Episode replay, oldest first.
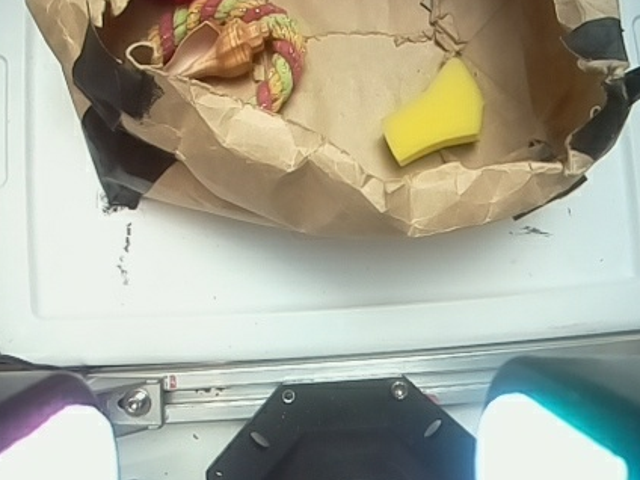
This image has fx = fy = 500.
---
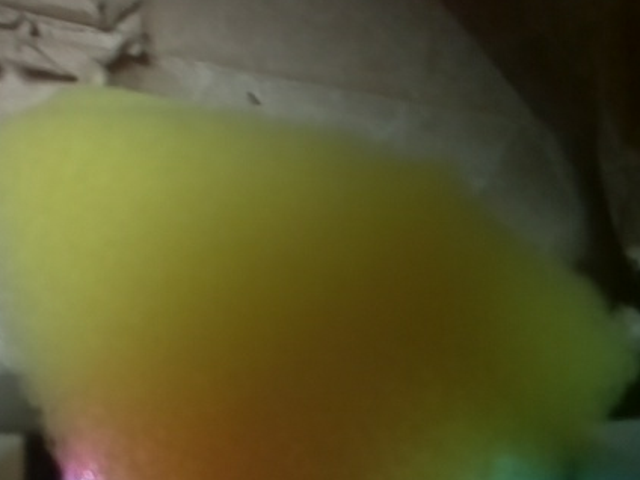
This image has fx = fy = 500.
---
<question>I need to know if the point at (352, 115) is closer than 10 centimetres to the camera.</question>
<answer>yes</answer>
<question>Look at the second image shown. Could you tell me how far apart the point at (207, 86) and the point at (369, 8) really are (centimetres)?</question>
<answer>2.8 centimetres</answer>
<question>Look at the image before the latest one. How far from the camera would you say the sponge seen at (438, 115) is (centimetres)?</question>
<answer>27.1 centimetres</answer>
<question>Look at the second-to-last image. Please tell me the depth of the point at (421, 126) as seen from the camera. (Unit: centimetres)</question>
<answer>27.2 centimetres</answer>
